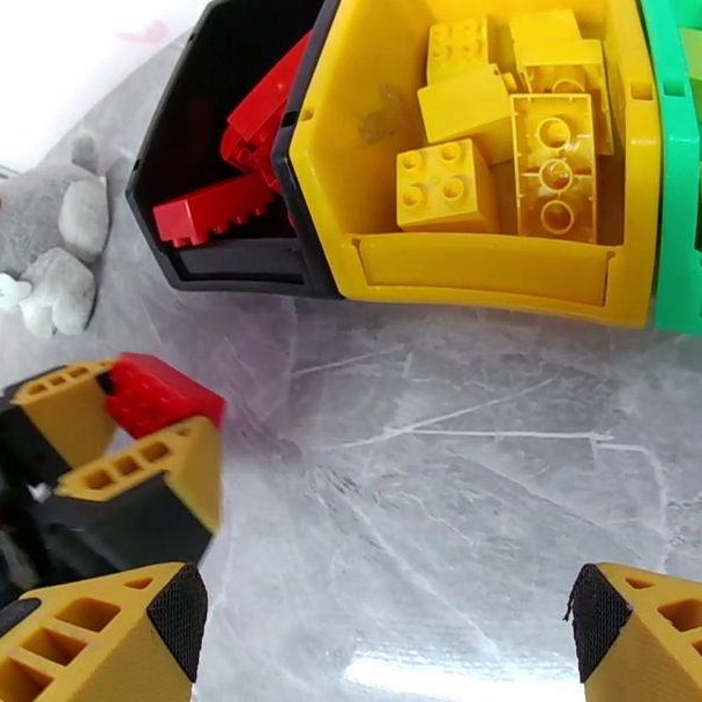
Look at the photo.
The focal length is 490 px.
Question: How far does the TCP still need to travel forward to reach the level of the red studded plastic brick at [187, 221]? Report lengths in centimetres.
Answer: Around 15.6cm.

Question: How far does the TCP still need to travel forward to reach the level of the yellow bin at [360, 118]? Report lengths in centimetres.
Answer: Around 14.1cm.

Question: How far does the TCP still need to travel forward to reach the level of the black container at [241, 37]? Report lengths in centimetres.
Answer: Around 25.8cm.

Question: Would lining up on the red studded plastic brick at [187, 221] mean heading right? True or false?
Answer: False.

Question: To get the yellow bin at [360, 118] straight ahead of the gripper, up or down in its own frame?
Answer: Up.

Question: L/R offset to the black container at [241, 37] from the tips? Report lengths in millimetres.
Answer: Left: 93mm.

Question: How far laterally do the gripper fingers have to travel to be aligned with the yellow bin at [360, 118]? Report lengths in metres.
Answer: Left: 0.011m.

